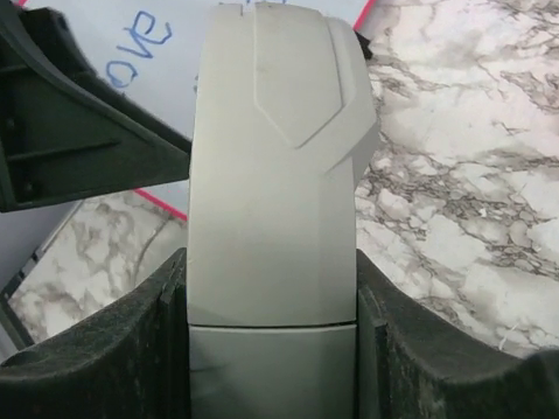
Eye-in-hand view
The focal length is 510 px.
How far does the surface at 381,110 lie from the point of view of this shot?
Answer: roughly 544mm
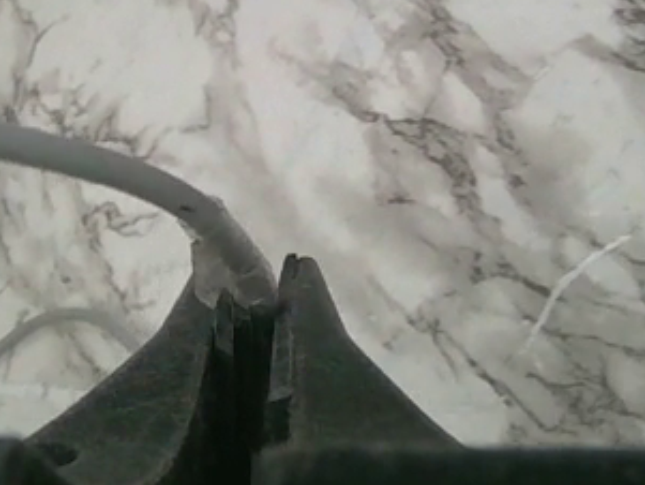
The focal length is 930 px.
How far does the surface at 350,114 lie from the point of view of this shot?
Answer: roughly 302mm
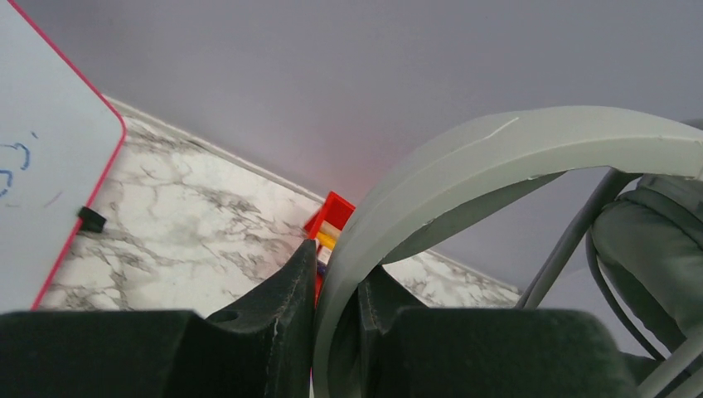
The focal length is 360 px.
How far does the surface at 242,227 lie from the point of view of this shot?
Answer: roughly 559mm
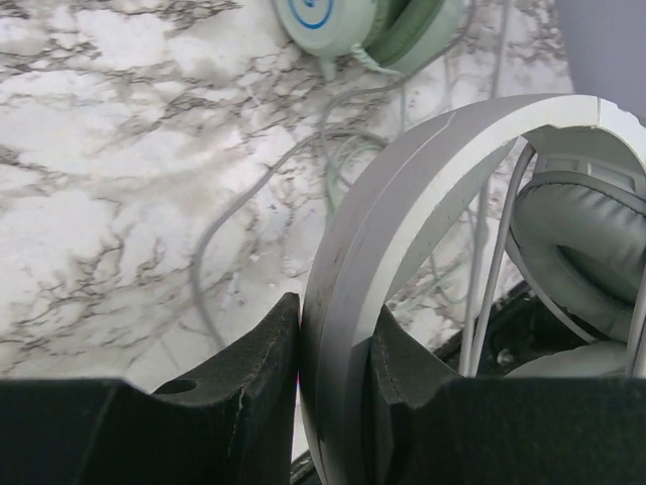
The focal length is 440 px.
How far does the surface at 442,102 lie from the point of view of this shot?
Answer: roughly 507mm
